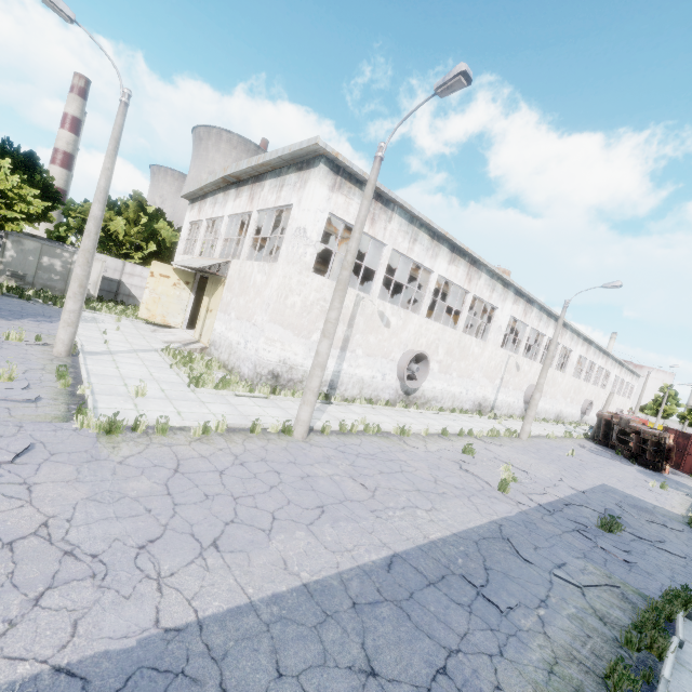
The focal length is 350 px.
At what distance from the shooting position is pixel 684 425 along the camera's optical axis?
63.6 m

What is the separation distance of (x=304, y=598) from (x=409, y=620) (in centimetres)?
148

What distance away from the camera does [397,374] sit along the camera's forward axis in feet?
63.7

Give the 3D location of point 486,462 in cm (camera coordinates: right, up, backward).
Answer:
(550, -456, -1359)

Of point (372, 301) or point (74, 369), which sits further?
point (372, 301)

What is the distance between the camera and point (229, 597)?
14.0 feet

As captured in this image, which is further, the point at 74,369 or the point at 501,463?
the point at 501,463

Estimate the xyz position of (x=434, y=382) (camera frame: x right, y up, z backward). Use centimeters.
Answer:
(558, -229, -2191)

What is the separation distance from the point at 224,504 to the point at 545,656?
5.28 metres

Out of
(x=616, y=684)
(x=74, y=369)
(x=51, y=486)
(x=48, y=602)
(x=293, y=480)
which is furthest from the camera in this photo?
(x=74, y=369)

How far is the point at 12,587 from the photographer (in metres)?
3.61

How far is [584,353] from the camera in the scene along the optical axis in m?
39.1

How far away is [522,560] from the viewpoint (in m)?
7.13

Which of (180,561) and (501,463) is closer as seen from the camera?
(180,561)

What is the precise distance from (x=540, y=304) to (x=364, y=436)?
23.1m

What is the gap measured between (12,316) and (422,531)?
18.6 metres

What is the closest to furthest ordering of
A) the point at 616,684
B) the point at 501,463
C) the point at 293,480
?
the point at 616,684, the point at 293,480, the point at 501,463

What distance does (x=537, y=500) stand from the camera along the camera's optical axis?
36.5ft

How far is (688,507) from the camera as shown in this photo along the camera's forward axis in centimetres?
1617

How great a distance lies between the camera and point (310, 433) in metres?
11.2

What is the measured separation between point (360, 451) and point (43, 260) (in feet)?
86.1

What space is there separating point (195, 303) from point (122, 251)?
310 inches

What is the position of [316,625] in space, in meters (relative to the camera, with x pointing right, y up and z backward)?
(-0.36, -3.40, -4.21)
